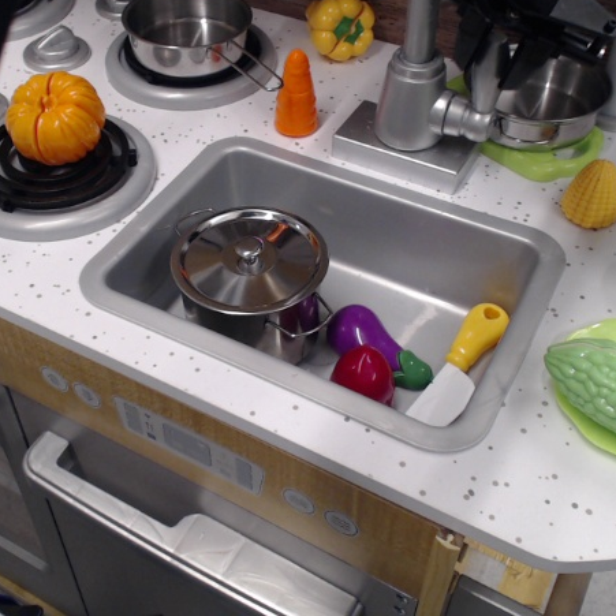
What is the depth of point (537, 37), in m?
0.47
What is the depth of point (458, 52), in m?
0.50
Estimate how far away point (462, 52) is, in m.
0.50
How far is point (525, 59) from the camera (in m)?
0.48
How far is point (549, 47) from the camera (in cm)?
46.2
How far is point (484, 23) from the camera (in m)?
0.47
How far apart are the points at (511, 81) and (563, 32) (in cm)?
4.2
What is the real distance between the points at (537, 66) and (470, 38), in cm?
4.2
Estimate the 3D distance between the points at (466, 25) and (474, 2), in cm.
1.4
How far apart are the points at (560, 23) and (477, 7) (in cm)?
4.7
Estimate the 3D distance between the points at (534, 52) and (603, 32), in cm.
3.7
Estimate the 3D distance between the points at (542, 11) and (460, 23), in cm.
4.9
